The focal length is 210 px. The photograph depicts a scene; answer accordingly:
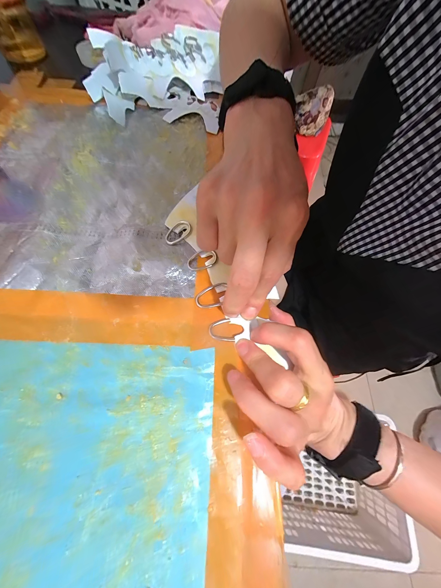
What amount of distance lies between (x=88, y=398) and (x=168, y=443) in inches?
2.63

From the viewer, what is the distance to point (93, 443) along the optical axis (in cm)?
14.1

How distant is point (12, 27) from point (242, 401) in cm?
57.0

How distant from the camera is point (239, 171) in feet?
0.46

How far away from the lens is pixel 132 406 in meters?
0.15

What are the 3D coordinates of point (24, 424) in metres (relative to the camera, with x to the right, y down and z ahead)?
(-0.134, 0.090, 0.144)

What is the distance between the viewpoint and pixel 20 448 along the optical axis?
5.44 inches

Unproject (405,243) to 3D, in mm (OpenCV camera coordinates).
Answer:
(167, -46, 189)

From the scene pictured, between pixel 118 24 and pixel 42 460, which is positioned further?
pixel 118 24

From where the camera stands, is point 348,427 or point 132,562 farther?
point 348,427

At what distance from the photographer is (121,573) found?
0.12 m

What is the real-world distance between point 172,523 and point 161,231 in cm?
22.3

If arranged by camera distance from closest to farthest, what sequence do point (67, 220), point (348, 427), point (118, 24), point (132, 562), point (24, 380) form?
point (132, 562)
point (24, 380)
point (348, 427)
point (67, 220)
point (118, 24)

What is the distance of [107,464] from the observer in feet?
0.45

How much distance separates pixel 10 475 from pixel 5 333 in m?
0.10

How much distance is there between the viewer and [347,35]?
19.7 centimetres

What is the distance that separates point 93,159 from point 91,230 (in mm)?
100

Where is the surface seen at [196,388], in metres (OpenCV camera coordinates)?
(-0.018, 0.071, 0.157)

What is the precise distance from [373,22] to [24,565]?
46.5cm

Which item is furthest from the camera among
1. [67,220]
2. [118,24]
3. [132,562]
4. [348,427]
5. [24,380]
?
[118,24]

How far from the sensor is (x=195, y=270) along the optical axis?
0.644 ft

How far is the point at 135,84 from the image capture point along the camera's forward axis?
26.7cm

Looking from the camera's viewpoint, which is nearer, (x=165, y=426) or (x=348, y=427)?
(x=165, y=426)
